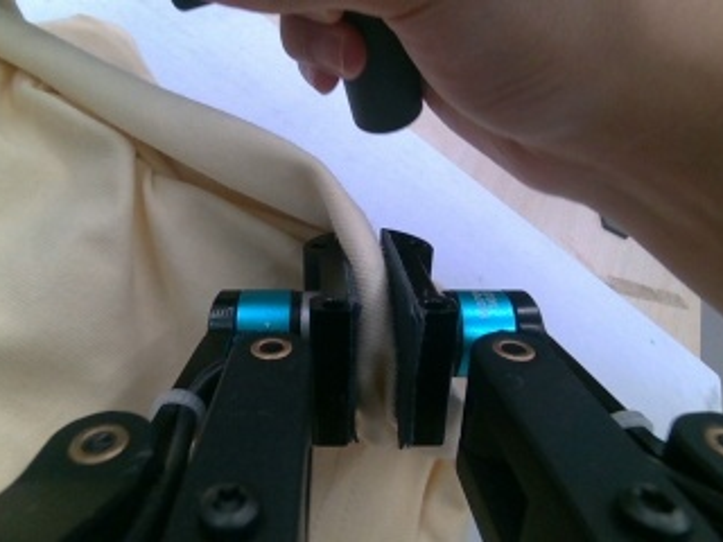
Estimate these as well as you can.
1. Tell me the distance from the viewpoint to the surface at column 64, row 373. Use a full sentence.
Along the camera's viewing axis, the surface at column 64, row 373 is 0.119 meters out.
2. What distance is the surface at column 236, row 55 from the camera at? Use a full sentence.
The estimated depth of the surface at column 236, row 55 from the camera is 0.269 meters.
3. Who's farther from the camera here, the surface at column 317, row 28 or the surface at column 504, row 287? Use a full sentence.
Comparing how far the surface at column 317, row 28 and the surface at column 504, row 287 are from the camera, the farther is the surface at column 504, row 287.
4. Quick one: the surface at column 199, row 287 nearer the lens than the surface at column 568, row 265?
Yes.
